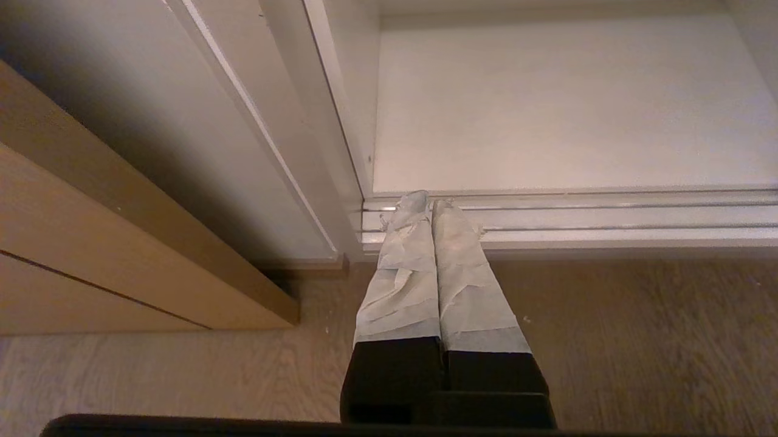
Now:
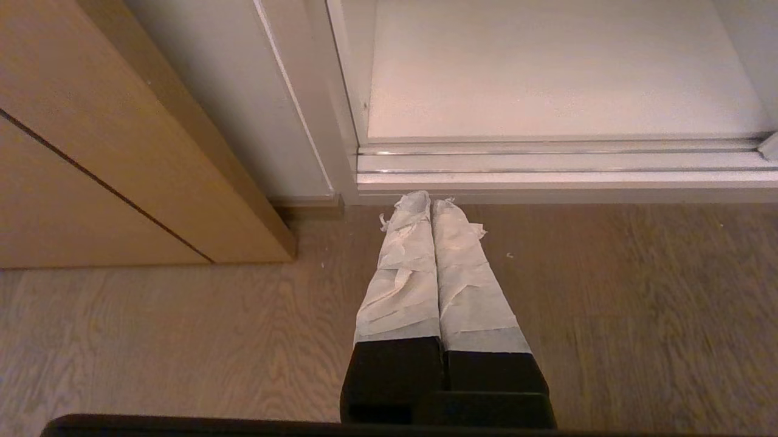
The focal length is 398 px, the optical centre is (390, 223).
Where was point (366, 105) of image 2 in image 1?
[370, 158]
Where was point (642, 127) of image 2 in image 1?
[667, 178]
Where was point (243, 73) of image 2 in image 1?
[233, 160]
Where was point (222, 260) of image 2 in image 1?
[220, 328]
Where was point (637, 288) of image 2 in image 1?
[667, 357]
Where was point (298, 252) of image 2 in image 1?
[301, 315]
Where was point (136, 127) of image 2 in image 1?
[111, 242]
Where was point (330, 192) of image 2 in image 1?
[334, 253]
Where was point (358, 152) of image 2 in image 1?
[363, 207]
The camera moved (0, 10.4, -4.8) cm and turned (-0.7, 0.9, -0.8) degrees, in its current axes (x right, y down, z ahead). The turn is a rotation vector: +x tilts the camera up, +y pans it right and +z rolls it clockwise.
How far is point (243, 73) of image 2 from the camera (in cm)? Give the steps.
Match in image 1: (233, 160)
Lens distortion: small
Corrected for the turn = (233, 160) rotated by (0.7, -0.9, 0.8) degrees = (226, 152)
Shift in y = 152 - 73 = 79 px
Pixels from centre = 152 - 223 = -71 px
Depth = (focal length * move down - pixels from centre * move ahead) / shift = (398 * 10.4 - (-71) * (-4.8)) / 79 = (4139.2 - 340.8) / 79 = 3798.4 / 79 = 48.1 cm
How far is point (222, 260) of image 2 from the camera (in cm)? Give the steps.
Match in image 1: (220, 328)
Lens distortion: small
Corrected for the turn = (220, 328) rotated by (0.7, -0.9, 0.8) degrees = (212, 321)
Shift in y = 321 - 260 = 61 px
Pixels from centre = 321 - 223 = 98 px
Depth = (focal length * move down - pixels from centre * move ahead) / shift = (398 * 10.4 - 98 * (-4.8)) / 61 = (4139.2 - (-470.4)) / 61 = 4609.6 / 61 = 75.6 cm
